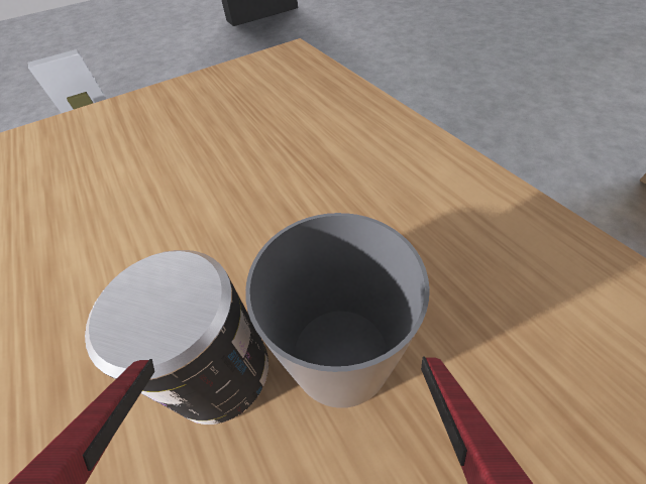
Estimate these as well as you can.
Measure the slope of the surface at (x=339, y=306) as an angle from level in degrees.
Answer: 84
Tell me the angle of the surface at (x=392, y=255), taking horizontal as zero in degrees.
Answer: 86
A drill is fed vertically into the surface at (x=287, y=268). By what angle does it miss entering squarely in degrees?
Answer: 85
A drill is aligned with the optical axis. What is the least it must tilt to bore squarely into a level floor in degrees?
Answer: 39
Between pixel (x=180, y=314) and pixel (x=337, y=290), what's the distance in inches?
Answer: 5
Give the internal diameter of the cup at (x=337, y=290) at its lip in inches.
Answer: 4
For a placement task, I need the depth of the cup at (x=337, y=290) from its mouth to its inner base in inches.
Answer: 4
